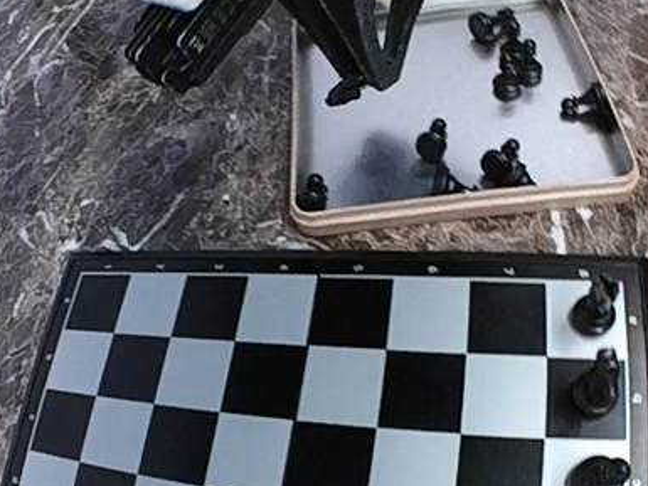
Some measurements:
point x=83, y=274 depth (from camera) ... 281mm.
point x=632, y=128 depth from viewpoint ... 270mm.
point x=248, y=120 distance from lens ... 333mm.
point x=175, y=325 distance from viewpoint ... 252mm.
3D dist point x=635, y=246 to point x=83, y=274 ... 270mm.
